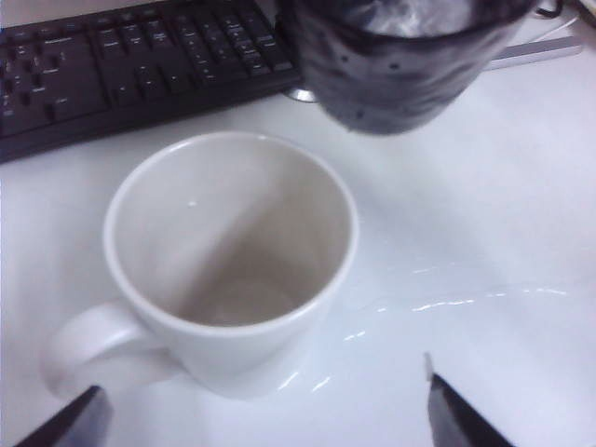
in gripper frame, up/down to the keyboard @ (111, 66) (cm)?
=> up by 2.7
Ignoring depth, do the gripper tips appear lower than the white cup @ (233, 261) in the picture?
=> yes
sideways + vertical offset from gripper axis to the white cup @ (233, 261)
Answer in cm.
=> left by 3.2, down by 5.0
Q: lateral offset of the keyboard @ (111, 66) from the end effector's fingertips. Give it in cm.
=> left by 14.3
